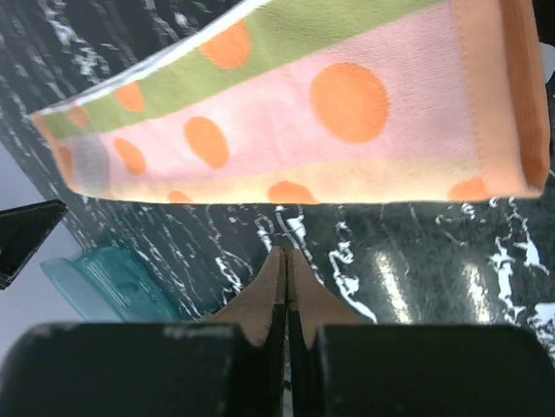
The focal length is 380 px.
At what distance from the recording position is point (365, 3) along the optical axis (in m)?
0.157

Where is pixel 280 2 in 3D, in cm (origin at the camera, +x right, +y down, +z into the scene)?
(0.2, -9.9, 18.1)

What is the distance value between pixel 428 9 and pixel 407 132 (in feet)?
0.177

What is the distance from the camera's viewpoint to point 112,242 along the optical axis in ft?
2.140

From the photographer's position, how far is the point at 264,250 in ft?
1.154

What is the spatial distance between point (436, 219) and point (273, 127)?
0.111 meters

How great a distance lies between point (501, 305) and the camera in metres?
0.218

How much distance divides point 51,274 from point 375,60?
0.865 metres

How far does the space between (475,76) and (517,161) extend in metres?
0.037

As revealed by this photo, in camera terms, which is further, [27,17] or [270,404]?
[27,17]

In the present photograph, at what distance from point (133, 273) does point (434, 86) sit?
24.84 inches

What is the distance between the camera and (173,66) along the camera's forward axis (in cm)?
26.3

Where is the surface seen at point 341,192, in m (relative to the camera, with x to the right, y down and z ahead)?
(0.038, -0.009, 0.228)

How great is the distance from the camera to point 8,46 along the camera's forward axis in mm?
440

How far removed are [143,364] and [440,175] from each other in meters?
0.165

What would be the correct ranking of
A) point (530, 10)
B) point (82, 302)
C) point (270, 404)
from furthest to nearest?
point (82, 302) > point (530, 10) > point (270, 404)

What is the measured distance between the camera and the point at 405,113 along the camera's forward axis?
0.172m

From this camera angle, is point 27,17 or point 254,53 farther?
point 27,17

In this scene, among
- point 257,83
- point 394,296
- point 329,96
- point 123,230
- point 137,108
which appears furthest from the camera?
point 123,230

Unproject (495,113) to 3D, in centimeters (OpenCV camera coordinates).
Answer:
(8.3, -3.6, 14.1)

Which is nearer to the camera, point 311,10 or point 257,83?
point 311,10

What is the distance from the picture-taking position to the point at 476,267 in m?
0.213

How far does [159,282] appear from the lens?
617mm
